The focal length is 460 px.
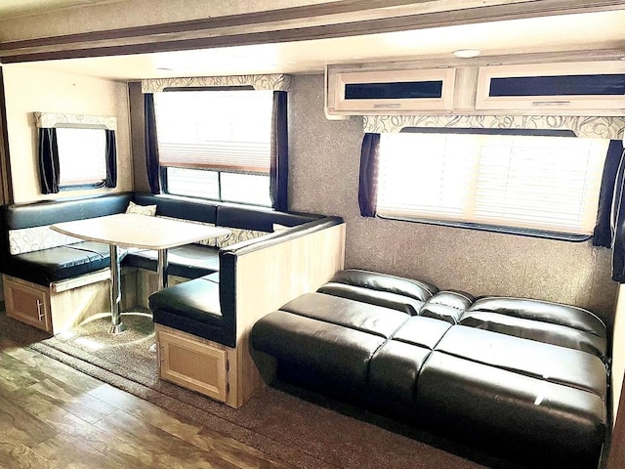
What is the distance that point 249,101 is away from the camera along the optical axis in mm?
3910

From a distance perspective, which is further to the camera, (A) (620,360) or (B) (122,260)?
(B) (122,260)

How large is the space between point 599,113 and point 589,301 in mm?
1153

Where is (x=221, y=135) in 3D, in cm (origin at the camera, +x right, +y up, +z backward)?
(-82, 89, -412)

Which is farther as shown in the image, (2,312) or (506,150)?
(2,312)

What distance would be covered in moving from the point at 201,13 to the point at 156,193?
2.47 m

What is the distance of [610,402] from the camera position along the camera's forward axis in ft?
6.82

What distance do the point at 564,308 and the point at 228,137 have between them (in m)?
2.94

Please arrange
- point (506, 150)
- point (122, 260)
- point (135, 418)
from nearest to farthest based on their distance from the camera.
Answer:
point (135, 418), point (506, 150), point (122, 260)

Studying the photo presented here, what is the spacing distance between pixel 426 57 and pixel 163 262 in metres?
2.21

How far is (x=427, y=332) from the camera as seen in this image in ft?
8.08

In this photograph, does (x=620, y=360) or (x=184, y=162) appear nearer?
(x=620, y=360)

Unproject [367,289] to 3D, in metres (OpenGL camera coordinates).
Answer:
(0.37, -0.37, -3.08)

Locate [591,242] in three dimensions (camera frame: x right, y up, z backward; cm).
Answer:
(169, -5, -278)

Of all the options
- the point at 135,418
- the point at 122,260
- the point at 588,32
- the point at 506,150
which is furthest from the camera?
the point at 122,260

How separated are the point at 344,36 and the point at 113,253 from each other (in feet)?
7.41

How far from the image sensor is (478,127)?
2963mm

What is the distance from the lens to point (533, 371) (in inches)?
81.0

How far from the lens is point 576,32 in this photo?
1.99 metres

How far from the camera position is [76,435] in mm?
2303

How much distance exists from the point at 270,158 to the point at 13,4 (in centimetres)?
198

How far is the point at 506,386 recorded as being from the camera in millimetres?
1950

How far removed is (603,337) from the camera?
2.46 m
